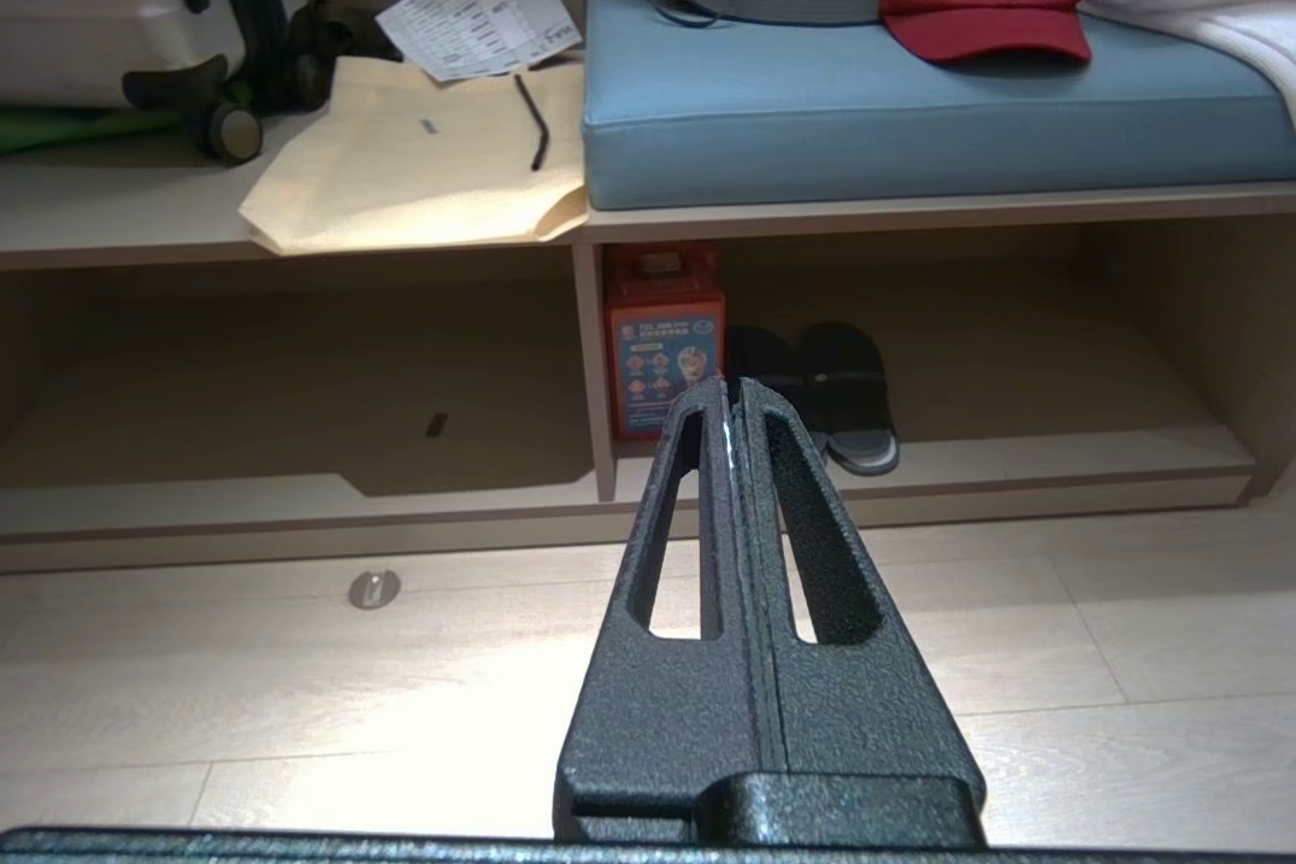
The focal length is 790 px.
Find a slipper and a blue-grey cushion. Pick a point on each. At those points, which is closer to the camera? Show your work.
Slipper: at (837, 353), depth ≈ 105.8 cm
Blue-grey cushion: at (741, 112), depth ≈ 66.3 cm
Compare the depths: 66.3 < 105.8
Answer: blue-grey cushion
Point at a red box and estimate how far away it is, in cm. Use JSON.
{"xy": [661, 275], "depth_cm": 91.5}
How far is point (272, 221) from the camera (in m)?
0.660
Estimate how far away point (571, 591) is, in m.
0.911
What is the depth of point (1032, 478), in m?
0.929
